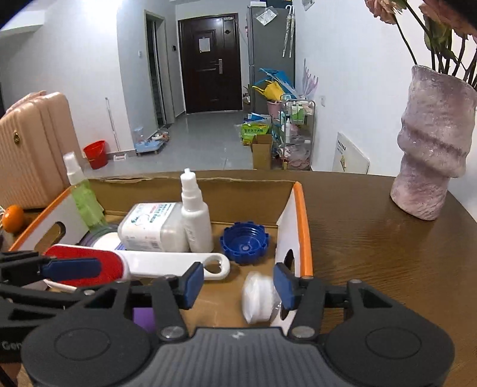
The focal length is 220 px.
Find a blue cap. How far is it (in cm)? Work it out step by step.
Pixel: (244, 242)
Opposite edges: (221, 244), (269, 241)
Span in pixels = √((269 - 221)² + (244 - 241)²) = 48 px
Real span ≈ 5.2 cm
Depth = focal length · real span / span in pixels = 220 · 5.2 / 48 = 23.8 cm
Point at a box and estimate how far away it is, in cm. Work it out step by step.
Pixel: (262, 143)
Opposite edges: (252, 152), (271, 152)
Span in pixels = 271 - 252 = 19 px
Real span ≈ 17.0 cm
Depth = focal length · real span / span in pixels = 220 · 17.0 / 19 = 196.8 cm
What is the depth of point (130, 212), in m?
0.256
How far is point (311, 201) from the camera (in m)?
0.334
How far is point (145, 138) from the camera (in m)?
2.772
